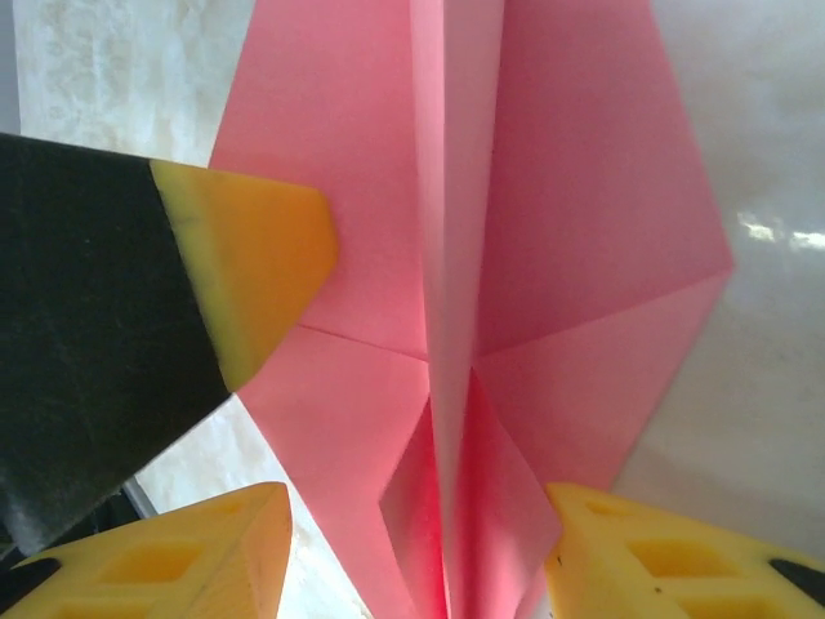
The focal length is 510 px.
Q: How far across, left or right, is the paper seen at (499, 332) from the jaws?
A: Roughly 18mm to the right.
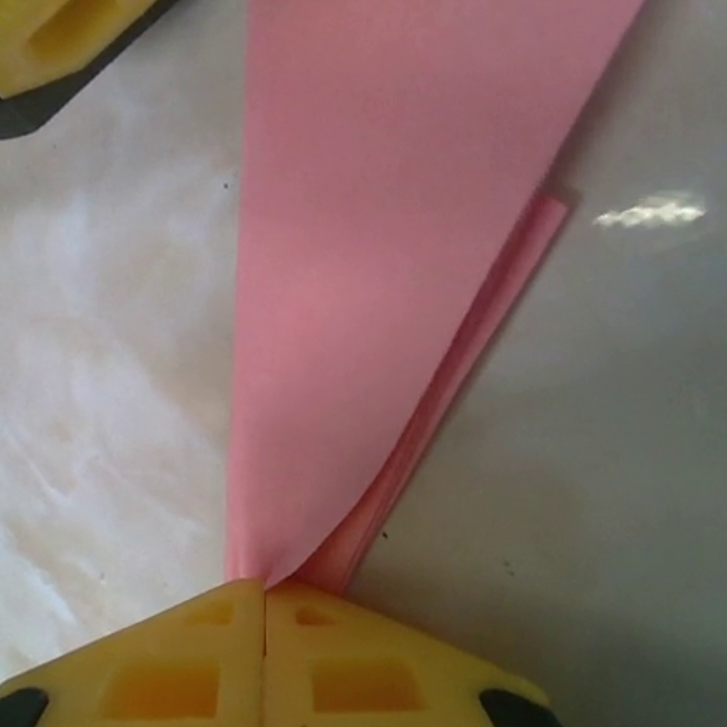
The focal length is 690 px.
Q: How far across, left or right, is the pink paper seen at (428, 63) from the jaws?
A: Roughly 16mm to the right.
